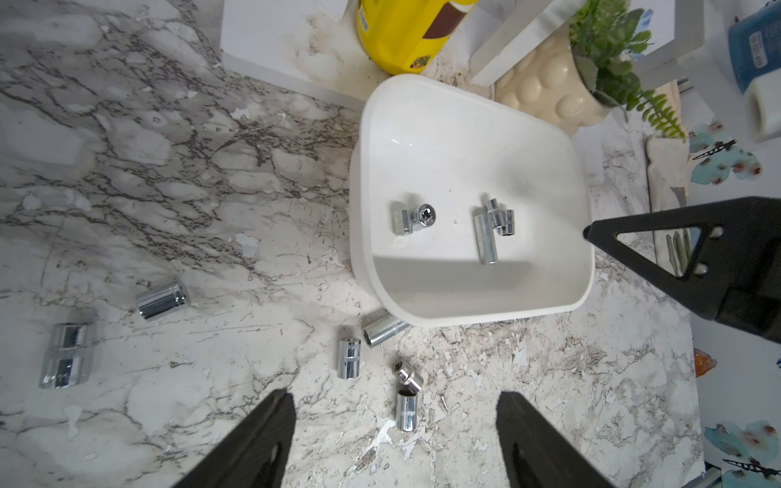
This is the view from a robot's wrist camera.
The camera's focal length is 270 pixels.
Sideways distance, fingertips to the cream plant pot at 543,88, in centimeters?
Should be 13.9cm right.

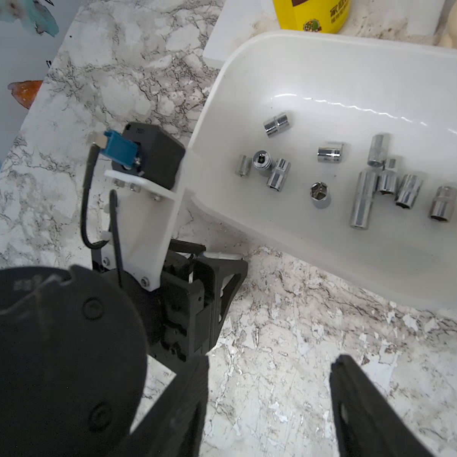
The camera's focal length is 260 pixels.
Sideways distance, fingertips to the small chrome steel socket at 442,205, in centimeters?
Should be 14.3cm right.

